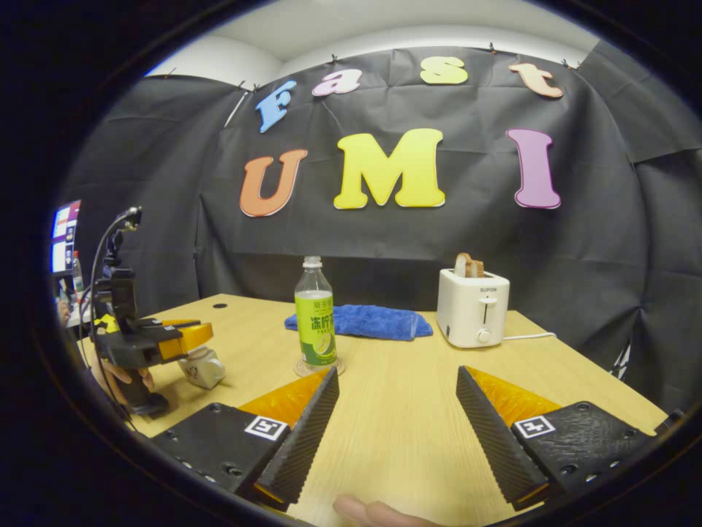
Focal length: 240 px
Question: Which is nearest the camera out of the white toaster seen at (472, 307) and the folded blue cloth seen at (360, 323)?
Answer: the white toaster

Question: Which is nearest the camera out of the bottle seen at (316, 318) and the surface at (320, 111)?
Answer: the bottle seen at (316, 318)

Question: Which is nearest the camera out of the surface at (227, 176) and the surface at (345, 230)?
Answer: the surface at (345, 230)

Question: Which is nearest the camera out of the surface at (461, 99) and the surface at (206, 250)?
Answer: the surface at (461, 99)

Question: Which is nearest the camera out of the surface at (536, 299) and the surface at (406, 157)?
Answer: the surface at (536, 299)

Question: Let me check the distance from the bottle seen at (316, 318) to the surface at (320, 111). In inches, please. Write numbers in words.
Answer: thirty-eight inches

